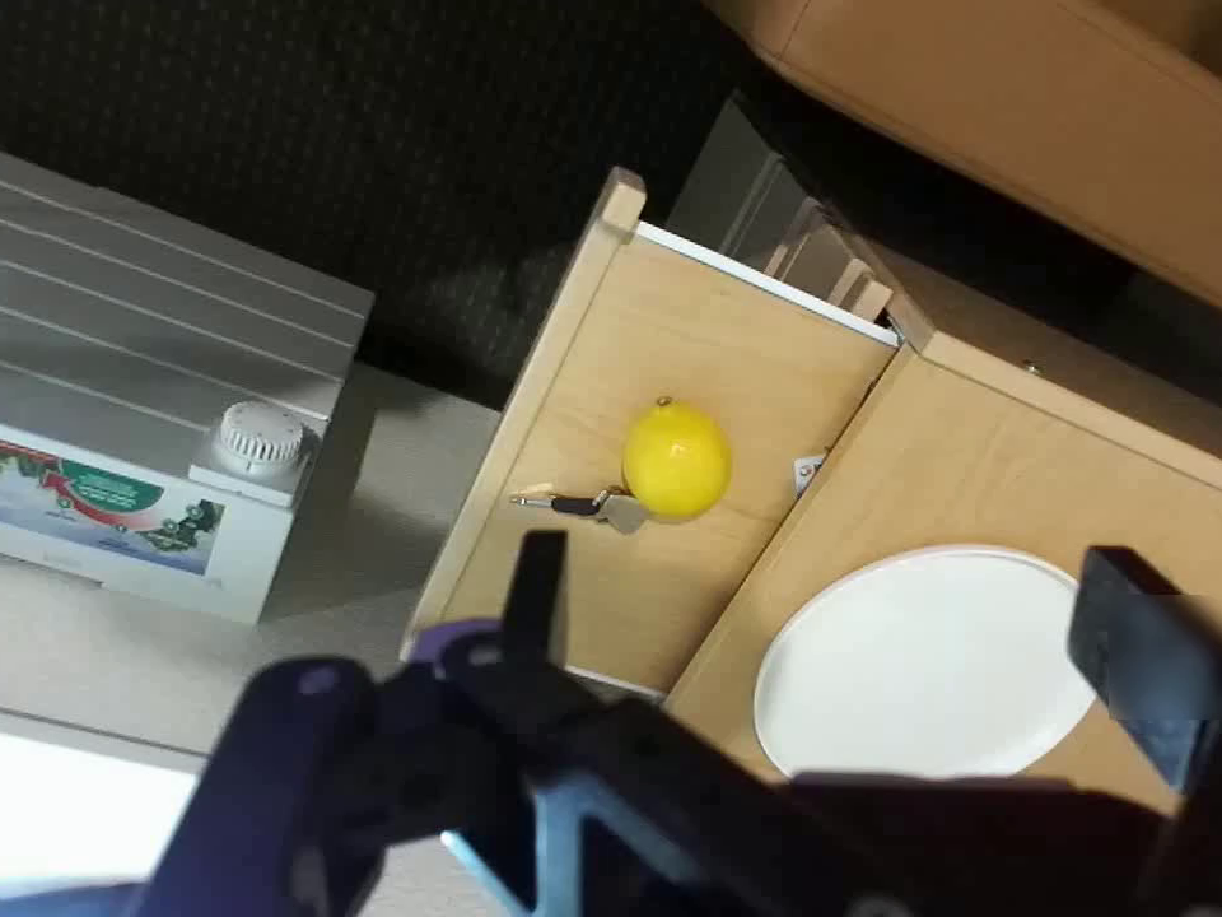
<question>will need to grip the yellow lemon, how wide is it</question>
<answer>0.072 meters</answer>
<question>From where this photo was taken, how far away is the yellow lemon?</question>
<answer>0.583 meters</answer>
